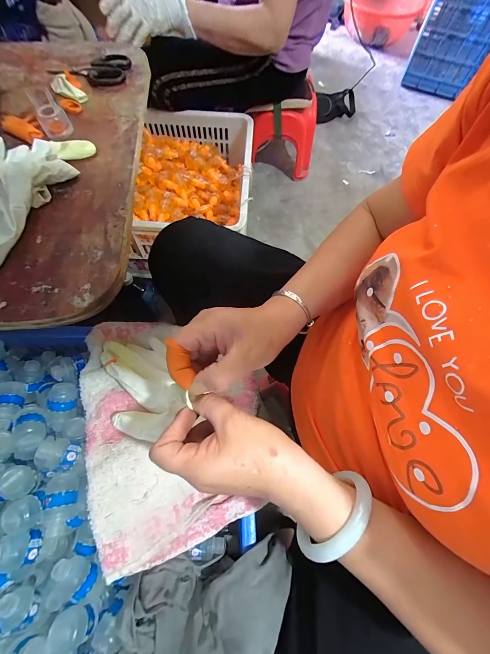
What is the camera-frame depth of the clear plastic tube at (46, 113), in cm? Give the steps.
Opposite edges: (35, 87), (64, 139)
True size parallel to the image plane ~ 6.7 cm
Size in pixels = sqrt((64 - 35)**2 + (139 - 87)**2) = 60 px
Focal length ~ 280 px
Distance = focal length * true size / size in pixels = 280 * 6.7 / 60 = 31.3 cm
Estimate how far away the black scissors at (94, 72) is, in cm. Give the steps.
Opposite edges: (49, 73), (131, 61)
True size parallel to the image plane ~ 11.1 cm
Size in pixels = sqrt((131 - 49)**2 + (73 - 61)**2) = 83 px
Distance = focal length * true size / size in pixels = 280 * 11.1 / 83 = 37.4 cm
